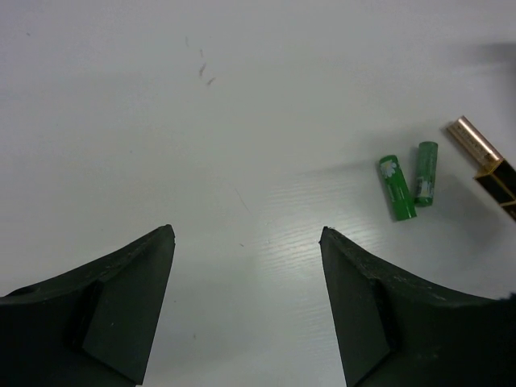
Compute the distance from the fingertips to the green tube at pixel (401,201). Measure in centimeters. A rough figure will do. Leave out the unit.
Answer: 23
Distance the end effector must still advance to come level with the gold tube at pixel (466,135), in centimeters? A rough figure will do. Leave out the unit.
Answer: 18
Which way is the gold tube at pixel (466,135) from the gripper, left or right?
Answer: right
